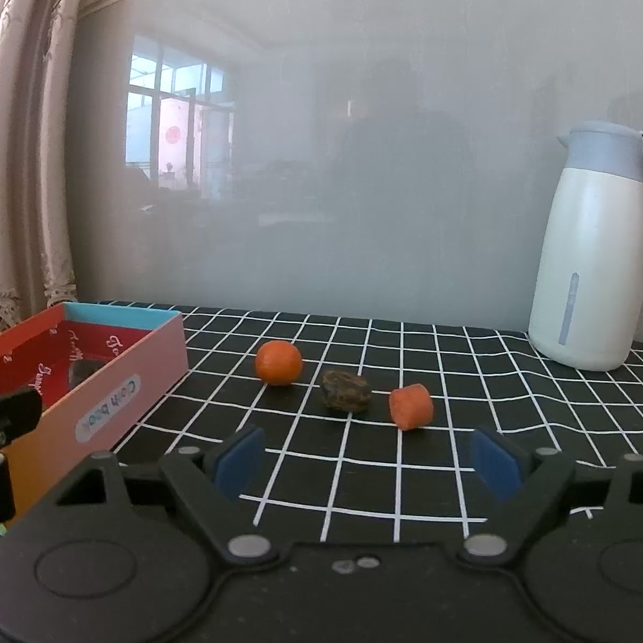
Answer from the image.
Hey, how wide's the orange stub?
33 millimetres

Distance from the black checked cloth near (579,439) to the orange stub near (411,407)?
138 millimetres

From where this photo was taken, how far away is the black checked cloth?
276 millimetres

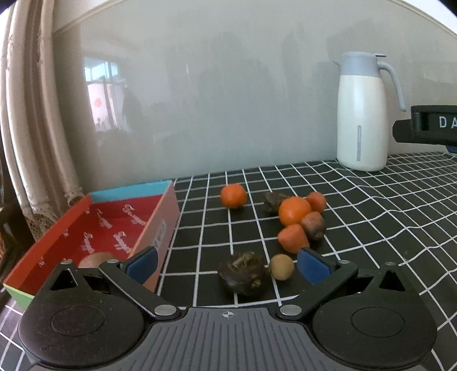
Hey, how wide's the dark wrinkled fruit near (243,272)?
41 millimetres

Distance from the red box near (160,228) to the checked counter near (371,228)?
269 millimetres

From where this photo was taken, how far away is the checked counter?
236 millimetres

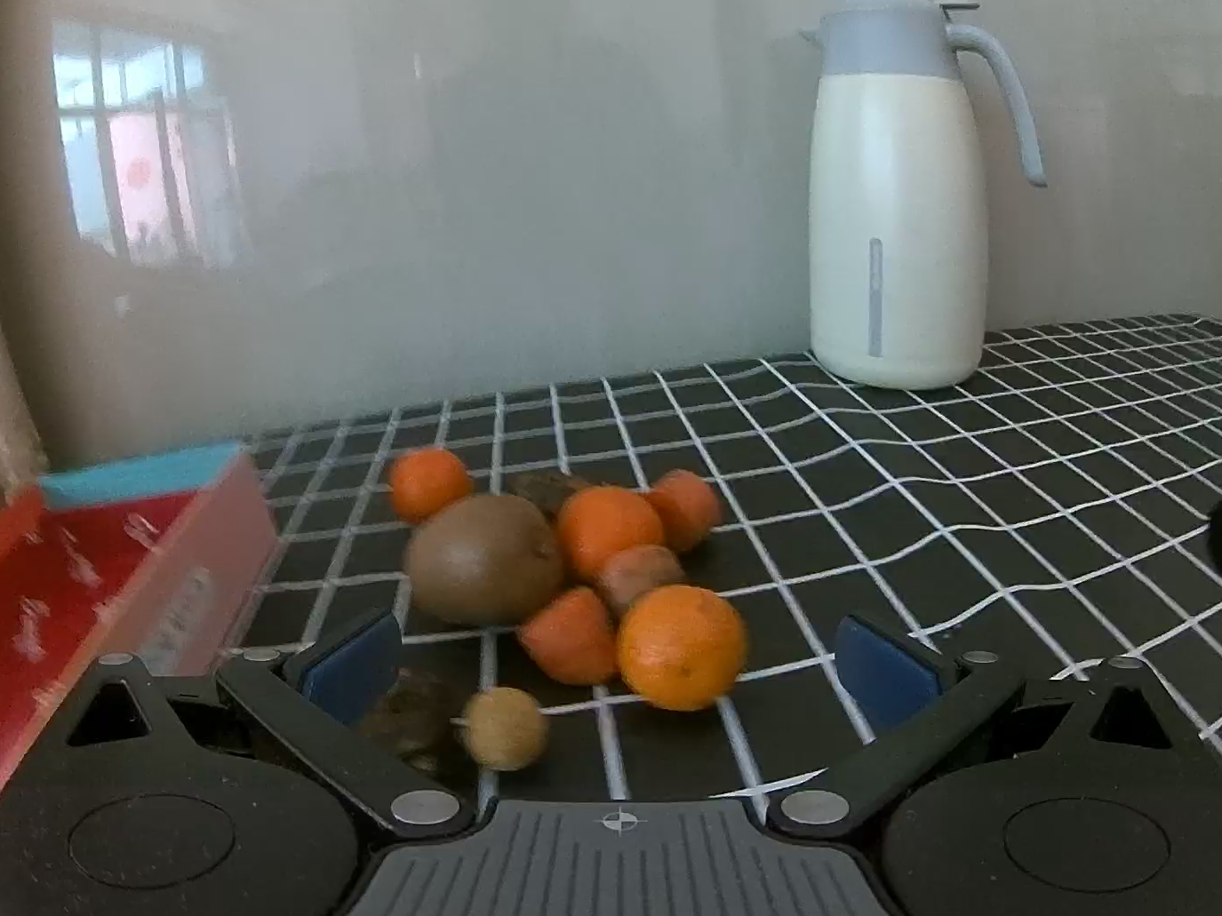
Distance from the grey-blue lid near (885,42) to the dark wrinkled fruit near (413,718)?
429 millimetres

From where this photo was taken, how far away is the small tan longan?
178 millimetres

